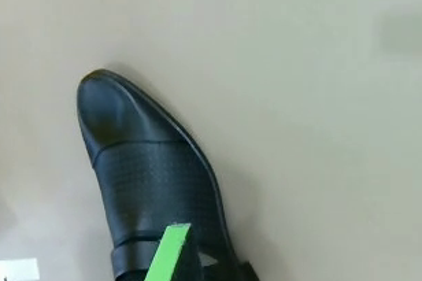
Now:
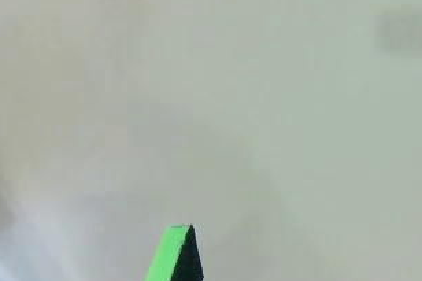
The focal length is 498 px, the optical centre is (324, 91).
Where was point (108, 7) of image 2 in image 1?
[110, 9]
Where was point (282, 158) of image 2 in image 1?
[284, 159]
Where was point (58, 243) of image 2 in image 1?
[60, 244]
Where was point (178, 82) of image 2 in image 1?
[180, 84]
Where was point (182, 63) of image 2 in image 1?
[184, 65]
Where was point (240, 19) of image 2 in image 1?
[241, 21]
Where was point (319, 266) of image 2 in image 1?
[321, 267]
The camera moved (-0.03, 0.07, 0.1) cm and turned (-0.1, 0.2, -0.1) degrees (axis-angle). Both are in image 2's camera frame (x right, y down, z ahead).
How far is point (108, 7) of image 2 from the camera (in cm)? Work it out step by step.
In image 1: (110, 9)
Lens distortion: too large to triangulate
Depth: about 39.1 cm
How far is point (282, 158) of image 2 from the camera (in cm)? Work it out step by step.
In image 1: (284, 159)
Lens distortion: small
With the camera's turn undone = (284, 159) rotated by (0.1, -0.2, 0.1) degrees = (282, 158)
Disparity in x = 282 - 282 = 0 px, too small to triangulate
Depth: about 38.1 cm
